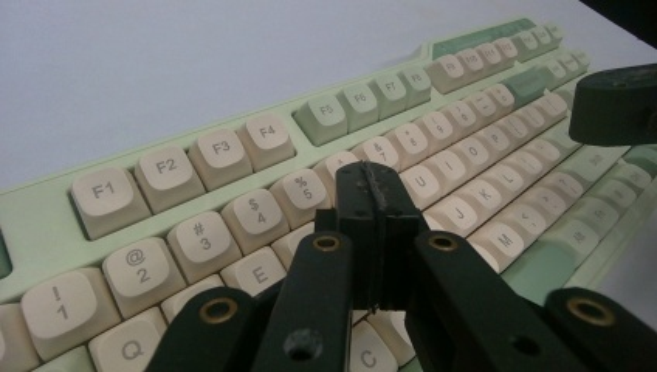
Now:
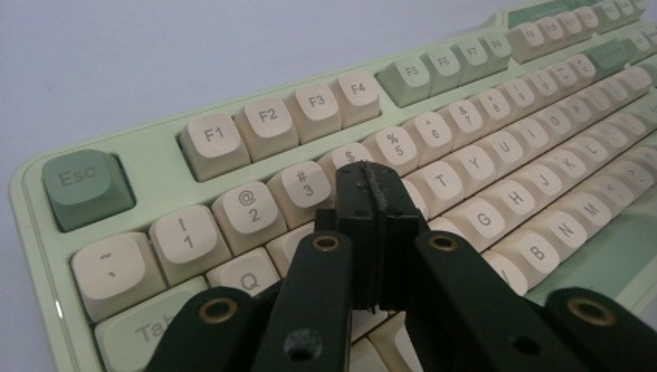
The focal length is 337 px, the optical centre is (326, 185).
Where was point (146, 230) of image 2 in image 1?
[19, 300]
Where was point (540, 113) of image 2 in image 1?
[458, 145]
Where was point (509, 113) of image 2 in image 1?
[426, 147]
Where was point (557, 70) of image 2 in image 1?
[476, 101]
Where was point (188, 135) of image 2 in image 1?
[73, 193]
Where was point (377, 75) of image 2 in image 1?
[294, 113]
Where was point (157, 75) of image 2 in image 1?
[72, 118]
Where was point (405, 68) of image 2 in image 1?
[319, 108]
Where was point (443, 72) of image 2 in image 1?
[360, 108]
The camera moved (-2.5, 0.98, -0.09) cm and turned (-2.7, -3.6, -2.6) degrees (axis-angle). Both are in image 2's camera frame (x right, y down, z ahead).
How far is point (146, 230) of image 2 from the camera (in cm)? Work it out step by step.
In image 1: (19, 300)
Lens distortion: small
Corrected for the turn = (19, 300) rotated by (2.7, 3.6, 2.6) degrees = (55, 264)
Disparity in x = 55 - 146 = -91 px
Pixels from centre = 55 - 326 = -271 px
Depth = (focal length * move right - pixels from centre * move ahead) / disparity = (337 * (-2.5) - (-271) * (-0.09)) / (-91) = (-842.5 - 24.39) / (-91) = -866.89 / (-91) = 9.5 cm
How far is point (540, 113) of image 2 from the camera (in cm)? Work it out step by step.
In image 1: (458, 145)
Lens distortion: small
Corrected for the turn = (458, 145) rotated by (2.7, 3.6, 2.6) degrees = (486, 134)
Disparity in x = 486 - 540 = -54 px
Pixels from centre = 486 - 326 = 160 px
Depth = (focal length * move right - pixels from centre * move ahead) / disparity = (337 * (-2.5) - 160 * (-0.09)) / (-54) = (-842.5 - (-14.4)) / (-54) = -828.1 / (-54) = 15.3 cm
